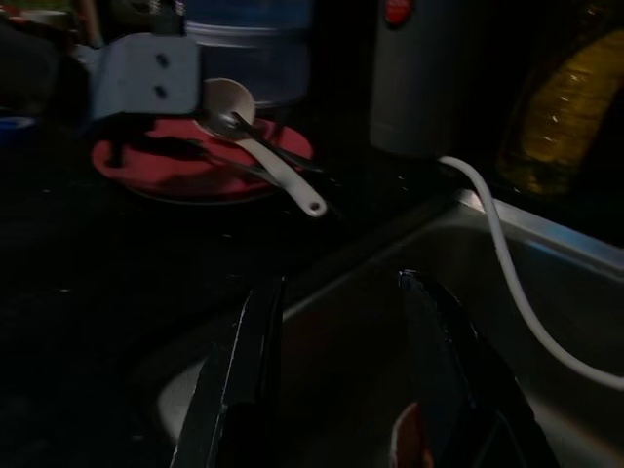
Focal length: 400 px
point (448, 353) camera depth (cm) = 7.5
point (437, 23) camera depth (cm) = 38.9
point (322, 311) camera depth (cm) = 32.7
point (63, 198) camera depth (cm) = 32.9
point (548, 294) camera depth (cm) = 38.9
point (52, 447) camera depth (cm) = 15.8
